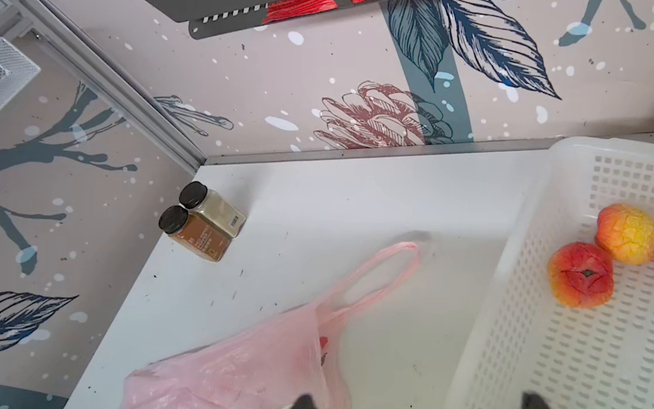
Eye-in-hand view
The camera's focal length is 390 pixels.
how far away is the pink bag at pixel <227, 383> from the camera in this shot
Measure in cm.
57.0 cm
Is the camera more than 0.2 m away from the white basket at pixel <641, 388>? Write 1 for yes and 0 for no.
1
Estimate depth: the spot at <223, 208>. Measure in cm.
72.4 cm
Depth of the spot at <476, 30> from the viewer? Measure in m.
0.497 m
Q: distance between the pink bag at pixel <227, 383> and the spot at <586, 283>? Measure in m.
0.463 m
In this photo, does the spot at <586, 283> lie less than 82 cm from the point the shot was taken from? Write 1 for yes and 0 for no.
1
